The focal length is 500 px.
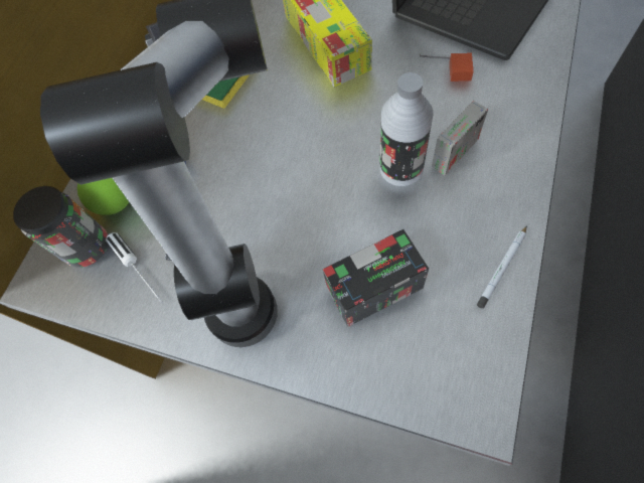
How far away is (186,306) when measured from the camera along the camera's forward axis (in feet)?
1.79

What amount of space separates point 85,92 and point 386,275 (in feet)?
1.30

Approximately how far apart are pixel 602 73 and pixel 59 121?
174.2 cm

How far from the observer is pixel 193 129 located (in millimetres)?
837

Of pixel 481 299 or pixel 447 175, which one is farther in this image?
pixel 447 175

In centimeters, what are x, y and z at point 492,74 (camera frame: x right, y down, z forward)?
(28.2, -27.5, 83.0)

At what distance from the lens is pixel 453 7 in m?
0.88

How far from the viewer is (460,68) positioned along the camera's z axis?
814 mm

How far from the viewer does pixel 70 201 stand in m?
0.67

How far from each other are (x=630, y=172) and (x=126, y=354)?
1.26 metres

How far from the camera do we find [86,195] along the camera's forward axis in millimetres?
726

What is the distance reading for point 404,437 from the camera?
1.22m

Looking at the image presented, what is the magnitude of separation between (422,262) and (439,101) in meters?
0.33

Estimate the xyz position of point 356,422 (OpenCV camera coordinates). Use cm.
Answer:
(8.6, 44.8, 124.6)

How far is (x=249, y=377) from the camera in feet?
2.16

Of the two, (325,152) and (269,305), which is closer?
(269,305)

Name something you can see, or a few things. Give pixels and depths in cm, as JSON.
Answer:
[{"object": "jar", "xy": [60, 226], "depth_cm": 65.4}, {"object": "box", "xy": [331, 37], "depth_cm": 80.3}, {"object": "screwdriver", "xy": [125, 255], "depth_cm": 72.7}]

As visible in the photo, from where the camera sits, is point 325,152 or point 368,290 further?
point 325,152
